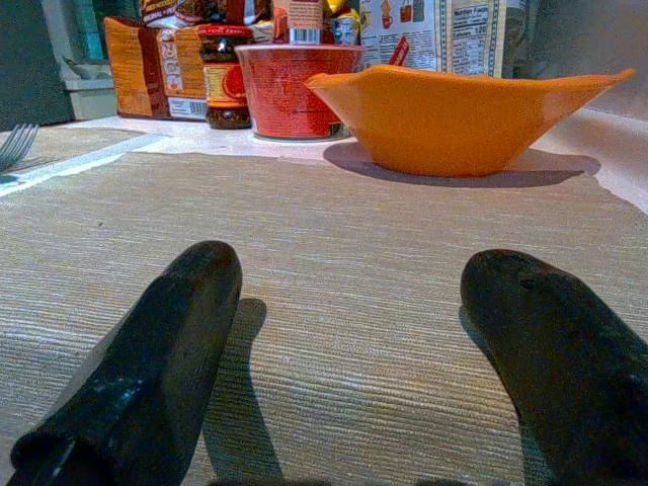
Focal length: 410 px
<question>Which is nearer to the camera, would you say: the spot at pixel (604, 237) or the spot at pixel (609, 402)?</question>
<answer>spot at pixel (609, 402)</answer>
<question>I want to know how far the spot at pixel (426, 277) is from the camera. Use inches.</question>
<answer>5.4</answer>
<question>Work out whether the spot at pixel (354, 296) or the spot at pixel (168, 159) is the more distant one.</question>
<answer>spot at pixel (168, 159)</answer>
